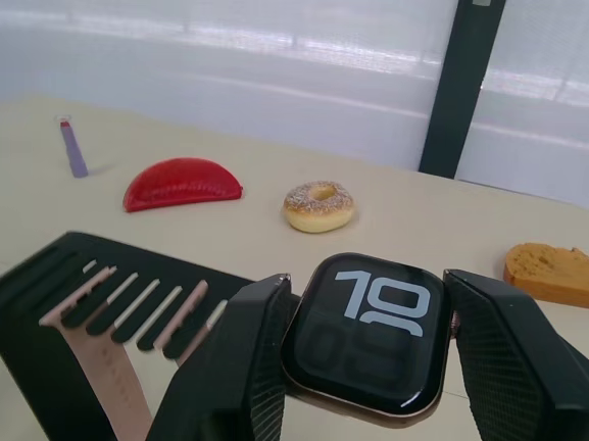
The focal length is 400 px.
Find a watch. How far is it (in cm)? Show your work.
Position in the image: (367, 331)
Edges: (295, 316), (447, 355)
Span in the image = sqrt((447 - 295)^2 + (355 - 316)^2) = 157 px
Actual span ≈ 3.5 cm
Depth = focal length * actual span / span in the image = 400 * 3.5 / 157 = 8.9 cm
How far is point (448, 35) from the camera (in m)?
0.652
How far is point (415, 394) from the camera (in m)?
0.080
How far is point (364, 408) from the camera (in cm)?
8.0
